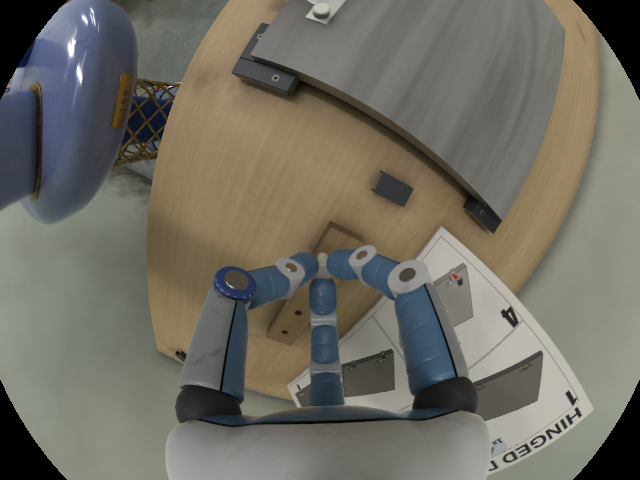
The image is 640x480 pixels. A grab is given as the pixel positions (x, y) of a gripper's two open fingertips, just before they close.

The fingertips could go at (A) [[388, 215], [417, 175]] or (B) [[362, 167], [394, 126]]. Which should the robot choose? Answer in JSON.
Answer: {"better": "A", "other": "misses"}

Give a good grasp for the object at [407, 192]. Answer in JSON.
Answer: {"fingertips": [[380, 206], [401, 168]]}

